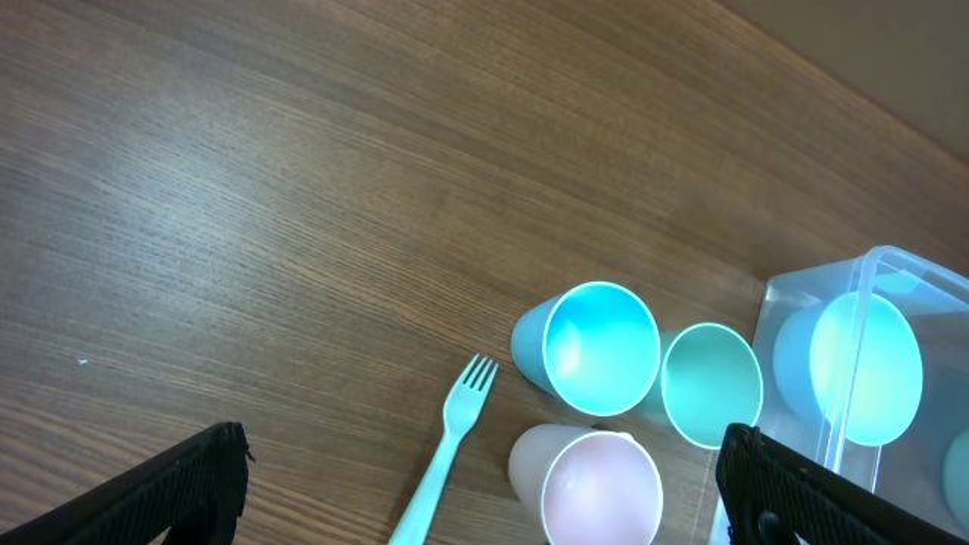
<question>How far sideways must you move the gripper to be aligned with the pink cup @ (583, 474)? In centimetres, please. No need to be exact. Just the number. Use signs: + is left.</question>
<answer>-6</answer>
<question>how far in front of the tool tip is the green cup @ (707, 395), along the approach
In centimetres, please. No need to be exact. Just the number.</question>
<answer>19</answer>
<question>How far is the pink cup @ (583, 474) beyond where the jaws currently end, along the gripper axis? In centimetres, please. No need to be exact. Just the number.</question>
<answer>14</answer>
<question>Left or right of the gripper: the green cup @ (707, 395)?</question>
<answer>right</answer>
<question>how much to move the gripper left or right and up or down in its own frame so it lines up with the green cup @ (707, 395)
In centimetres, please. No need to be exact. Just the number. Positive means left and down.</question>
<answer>[-15, 15]</answer>
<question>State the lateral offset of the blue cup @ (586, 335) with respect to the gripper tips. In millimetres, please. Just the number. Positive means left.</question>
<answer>-72</answer>
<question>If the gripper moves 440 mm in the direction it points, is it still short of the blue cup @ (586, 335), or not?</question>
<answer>No</answer>
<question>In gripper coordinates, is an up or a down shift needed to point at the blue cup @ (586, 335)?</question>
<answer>down</answer>
